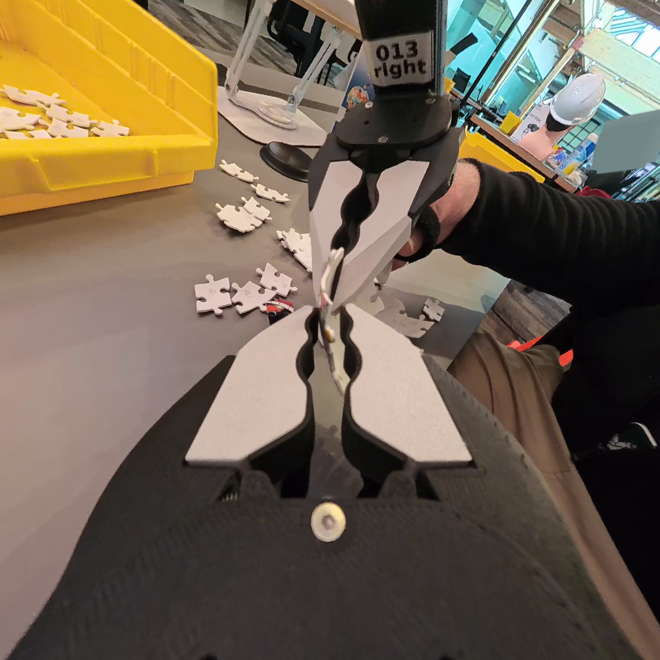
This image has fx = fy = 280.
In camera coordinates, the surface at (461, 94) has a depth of 3.8 m.
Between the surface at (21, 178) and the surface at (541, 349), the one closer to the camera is the surface at (21, 178).
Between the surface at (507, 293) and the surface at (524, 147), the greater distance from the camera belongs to the surface at (507, 293).
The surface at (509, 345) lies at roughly 1.7 m from the camera.
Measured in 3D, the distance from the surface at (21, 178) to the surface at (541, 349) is 0.6 m.
